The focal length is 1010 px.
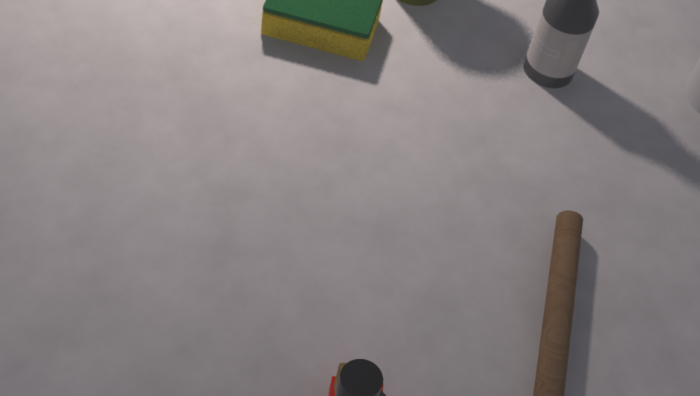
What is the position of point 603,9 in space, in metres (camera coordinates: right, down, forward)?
(0.291, -0.217, 1.157)

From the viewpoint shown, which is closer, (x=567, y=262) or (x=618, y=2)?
(x=567, y=262)

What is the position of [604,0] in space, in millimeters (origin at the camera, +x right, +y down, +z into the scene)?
(296, -230, 1168)

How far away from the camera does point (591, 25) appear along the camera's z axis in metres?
1.003

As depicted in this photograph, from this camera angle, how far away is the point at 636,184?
3.246 ft

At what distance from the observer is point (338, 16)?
103.3cm

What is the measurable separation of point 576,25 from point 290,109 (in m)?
0.295

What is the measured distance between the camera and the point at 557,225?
36.17 inches

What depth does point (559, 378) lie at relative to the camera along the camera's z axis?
0.809 metres

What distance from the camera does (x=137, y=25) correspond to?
104.1 cm

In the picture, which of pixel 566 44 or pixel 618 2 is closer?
pixel 566 44

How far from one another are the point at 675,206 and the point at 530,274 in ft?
0.597

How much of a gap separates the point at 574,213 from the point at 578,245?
3.4 centimetres

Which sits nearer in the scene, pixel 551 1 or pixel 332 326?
pixel 332 326

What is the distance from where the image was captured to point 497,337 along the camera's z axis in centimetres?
85.5

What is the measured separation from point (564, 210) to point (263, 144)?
288mm

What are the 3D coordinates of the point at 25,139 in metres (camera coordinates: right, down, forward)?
(-0.299, -0.054, 0.926)

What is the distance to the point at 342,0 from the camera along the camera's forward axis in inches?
41.31

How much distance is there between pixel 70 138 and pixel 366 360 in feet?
1.310

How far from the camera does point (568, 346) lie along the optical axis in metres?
0.834

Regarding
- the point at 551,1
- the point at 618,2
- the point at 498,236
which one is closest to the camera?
the point at 498,236

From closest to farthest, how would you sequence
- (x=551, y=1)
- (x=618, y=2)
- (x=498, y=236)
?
(x=498, y=236) → (x=551, y=1) → (x=618, y=2)

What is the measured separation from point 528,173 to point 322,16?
0.865 feet
